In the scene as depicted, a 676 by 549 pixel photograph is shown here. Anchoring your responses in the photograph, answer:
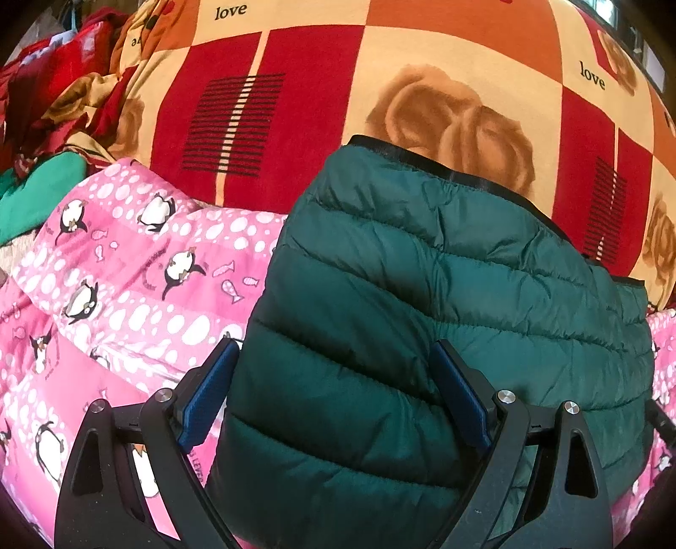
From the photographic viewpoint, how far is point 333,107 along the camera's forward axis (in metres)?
0.237

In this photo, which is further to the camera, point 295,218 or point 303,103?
point 303,103

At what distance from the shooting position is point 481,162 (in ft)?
0.742

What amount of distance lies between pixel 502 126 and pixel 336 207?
0.761ft

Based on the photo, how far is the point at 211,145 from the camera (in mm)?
262

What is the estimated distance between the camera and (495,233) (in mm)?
129

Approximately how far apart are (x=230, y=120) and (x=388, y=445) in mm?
339

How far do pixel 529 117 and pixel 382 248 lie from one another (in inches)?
10.64

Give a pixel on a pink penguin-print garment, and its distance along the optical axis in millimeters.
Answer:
(138, 270), 198 millimeters

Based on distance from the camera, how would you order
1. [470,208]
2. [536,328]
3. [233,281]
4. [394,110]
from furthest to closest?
[394,110] > [233,281] > [470,208] > [536,328]

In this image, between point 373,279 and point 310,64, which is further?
point 310,64

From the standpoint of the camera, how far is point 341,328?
0.363 ft

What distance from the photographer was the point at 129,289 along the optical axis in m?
0.181

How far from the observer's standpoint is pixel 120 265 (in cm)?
19.8

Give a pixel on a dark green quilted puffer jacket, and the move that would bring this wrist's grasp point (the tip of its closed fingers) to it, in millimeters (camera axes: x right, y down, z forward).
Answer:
(443, 286), offset (57, -30, -3)

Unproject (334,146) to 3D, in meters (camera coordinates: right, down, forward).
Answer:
(-0.001, -0.136, 0.248)

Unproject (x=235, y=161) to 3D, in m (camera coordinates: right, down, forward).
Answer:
(-0.115, -0.133, 0.265)

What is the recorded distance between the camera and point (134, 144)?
0.266 m

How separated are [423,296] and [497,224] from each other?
2.58 inches
